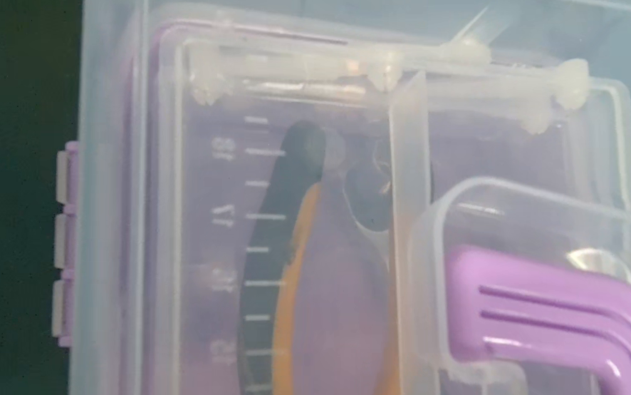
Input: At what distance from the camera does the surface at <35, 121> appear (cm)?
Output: 19.2 centimeters
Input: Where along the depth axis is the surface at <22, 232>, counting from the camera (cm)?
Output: 18.1 centimeters
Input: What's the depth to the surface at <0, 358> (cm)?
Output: 16.9 centimeters
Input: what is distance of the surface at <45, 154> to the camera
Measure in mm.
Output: 190 millimeters
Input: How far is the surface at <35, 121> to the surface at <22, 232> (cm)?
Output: 4.0 centimeters
